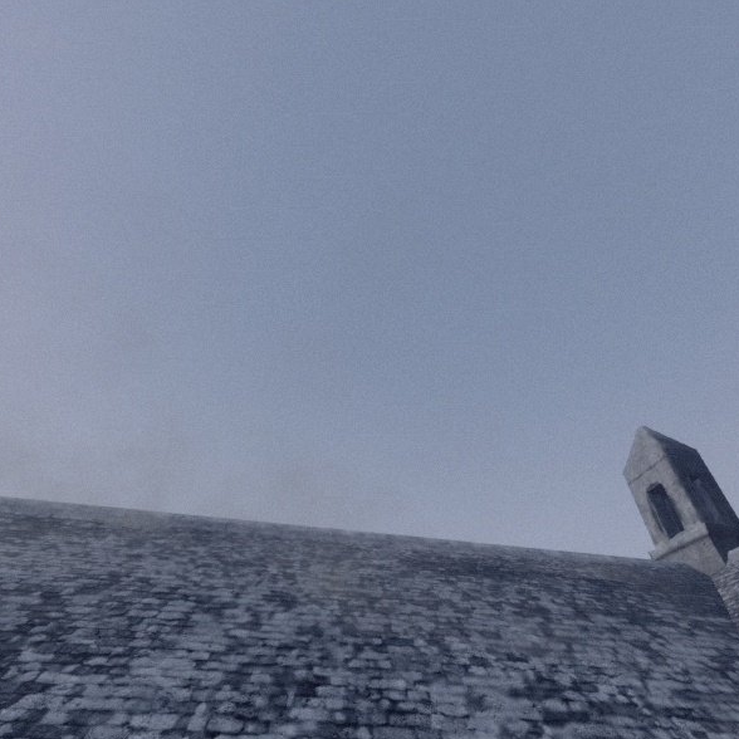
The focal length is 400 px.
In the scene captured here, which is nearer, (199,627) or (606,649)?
(199,627)

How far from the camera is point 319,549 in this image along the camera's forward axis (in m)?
8.03

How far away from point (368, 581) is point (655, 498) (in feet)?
30.0

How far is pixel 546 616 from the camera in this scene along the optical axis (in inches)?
254

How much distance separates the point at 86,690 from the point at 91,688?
4 centimetres

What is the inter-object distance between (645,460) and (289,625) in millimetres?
10941

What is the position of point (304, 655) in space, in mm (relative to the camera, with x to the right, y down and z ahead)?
(-785, 3510, 4876)

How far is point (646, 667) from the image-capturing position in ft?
18.0

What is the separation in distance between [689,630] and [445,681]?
4859mm

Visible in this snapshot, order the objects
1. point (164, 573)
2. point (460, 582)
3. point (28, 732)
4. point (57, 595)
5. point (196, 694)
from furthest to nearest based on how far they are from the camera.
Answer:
1. point (460, 582)
2. point (164, 573)
3. point (57, 595)
4. point (196, 694)
5. point (28, 732)

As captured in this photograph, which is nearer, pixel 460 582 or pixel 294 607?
pixel 294 607

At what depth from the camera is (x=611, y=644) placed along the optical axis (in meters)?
5.92

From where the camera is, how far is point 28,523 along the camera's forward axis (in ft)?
25.1

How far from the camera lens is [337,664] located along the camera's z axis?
4786 mm

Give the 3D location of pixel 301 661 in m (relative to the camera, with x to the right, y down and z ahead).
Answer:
(-0.81, 3.50, 4.76)

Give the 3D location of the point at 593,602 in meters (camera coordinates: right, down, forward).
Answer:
(4.03, 4.22, 7.14)

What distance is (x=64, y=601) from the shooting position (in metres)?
5.41

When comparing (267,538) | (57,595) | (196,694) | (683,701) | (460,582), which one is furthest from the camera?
(267,538)

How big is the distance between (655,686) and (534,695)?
182cm

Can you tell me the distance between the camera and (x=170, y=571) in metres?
6.53

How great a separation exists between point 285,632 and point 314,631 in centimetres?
38

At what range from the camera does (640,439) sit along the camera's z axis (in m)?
12.2

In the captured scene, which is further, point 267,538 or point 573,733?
point 267,538
